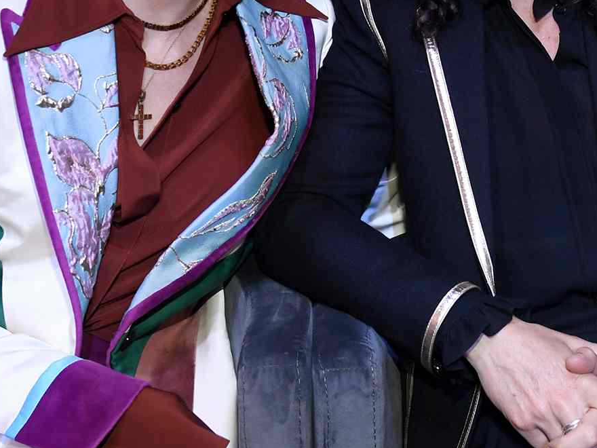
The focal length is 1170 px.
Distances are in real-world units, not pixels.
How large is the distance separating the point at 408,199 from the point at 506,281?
0.18m

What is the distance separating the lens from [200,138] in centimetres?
157

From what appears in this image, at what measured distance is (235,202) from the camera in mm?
1548

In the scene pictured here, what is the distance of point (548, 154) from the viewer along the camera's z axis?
1.55 metres

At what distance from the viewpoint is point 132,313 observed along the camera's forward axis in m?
1.49

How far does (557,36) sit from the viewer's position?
1.57m

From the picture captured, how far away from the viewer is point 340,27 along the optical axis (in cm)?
172

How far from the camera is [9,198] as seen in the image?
145cm

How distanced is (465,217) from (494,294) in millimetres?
111

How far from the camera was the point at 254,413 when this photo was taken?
4.79ft

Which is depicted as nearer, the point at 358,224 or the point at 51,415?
the point at 51,415

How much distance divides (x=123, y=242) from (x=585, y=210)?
24.1 inches

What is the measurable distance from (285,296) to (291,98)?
0.28 m

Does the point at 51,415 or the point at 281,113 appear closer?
the point at 51,415

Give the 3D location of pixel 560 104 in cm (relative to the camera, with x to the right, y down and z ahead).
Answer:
(35, -16, 155)

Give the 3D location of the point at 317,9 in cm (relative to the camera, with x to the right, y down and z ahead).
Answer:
(3, -32, 172)

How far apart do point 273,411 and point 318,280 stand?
8.6 inches

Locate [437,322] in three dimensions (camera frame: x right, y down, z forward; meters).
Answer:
(0.18, 0.12, 1.51)

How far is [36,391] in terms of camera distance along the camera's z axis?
1332mm

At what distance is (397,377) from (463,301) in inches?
6.0
